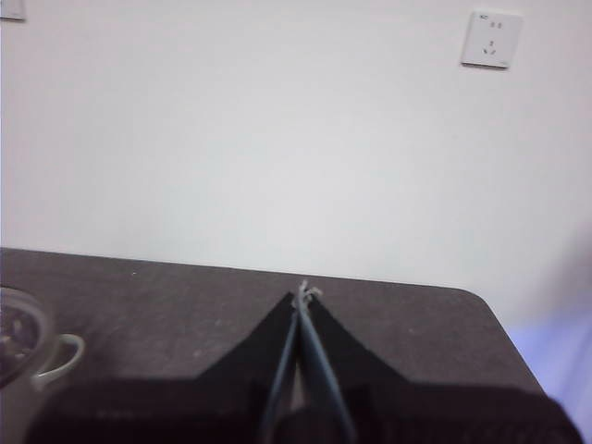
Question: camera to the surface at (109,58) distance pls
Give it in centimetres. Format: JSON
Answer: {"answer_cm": 74.2}

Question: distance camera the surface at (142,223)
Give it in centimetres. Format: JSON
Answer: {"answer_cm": 87.7}

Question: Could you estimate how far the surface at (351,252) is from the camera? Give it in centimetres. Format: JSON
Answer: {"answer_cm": 89.7}

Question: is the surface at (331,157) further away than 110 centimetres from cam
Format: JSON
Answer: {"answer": false}

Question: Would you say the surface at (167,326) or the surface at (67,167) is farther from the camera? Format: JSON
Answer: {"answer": "surface at (67,167)"}

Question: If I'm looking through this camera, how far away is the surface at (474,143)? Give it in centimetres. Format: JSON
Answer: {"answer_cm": 78.4}

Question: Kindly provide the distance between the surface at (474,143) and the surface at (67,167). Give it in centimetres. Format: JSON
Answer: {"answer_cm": 78.8}

